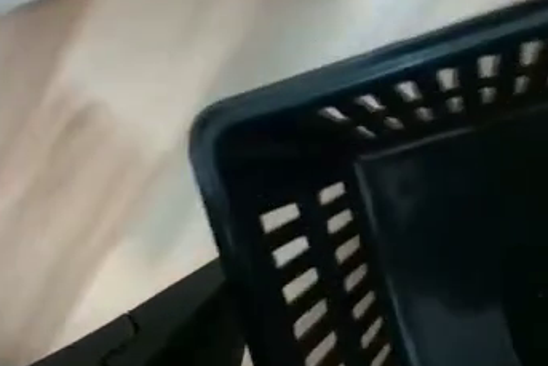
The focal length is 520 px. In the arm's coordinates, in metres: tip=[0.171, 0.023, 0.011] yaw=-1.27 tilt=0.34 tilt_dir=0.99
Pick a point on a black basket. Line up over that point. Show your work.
Black basket: at (486, 261)
Where the gripper would land: (386, 248)
Error right in the image ~ 0.025 m
Error up in the image ~ -0.003 m
Image right, in the arm's axes = (cos(yaw), sin(yaw)) = (cos(-1.27), sin(-1.27)) = (0.296, -0.955)
Image up, in the arm's axes = (-sin(yaw), cos(yaw)) = (0.955, 0.296)
Move = error right * image right + error up * image up = 0.025 * (0.296, -0.955) + (-0.003) * (0.955, 0.296) = (0.005, -0.025) m
Goal = tip + move = (0.171, 0.023) + (0.005, -0.025) = (0.176, -0.002) m
Length of the move = sqrt(0.005**2 + (-0.025)**2) = 0.025 m
Lined up before moving (within 0.02 m)? 0.025 >= 0.02, so no
